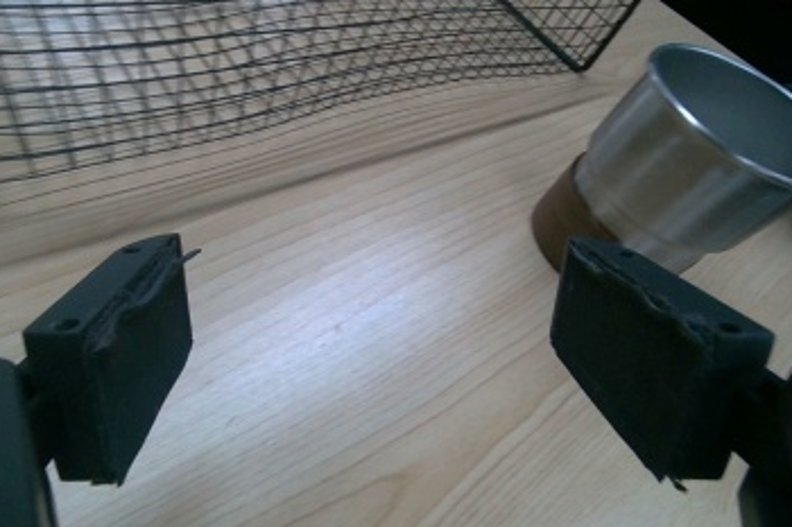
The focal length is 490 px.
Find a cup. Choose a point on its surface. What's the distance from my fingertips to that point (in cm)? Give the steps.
Where the fingertips would meet: pixel (385, 280), depth ≈ 11.2 cm
Cup: pixel (698, 159), depth ≈ 16.2 cm
Ahead = object depth − fingertip depth = 16.2 − 11.2 = 5.0 cm
Right of the fingertips ≈ 10.9 cm
Down from the fingertips ≈ -3.9 cm
Total distance = √(ahead² + right² + down²) = √(5.0² + 10.9² + (-3.9)²) = 12.6 cm
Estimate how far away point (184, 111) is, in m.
0.22
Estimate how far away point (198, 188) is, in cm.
20.1
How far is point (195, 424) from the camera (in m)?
0.15
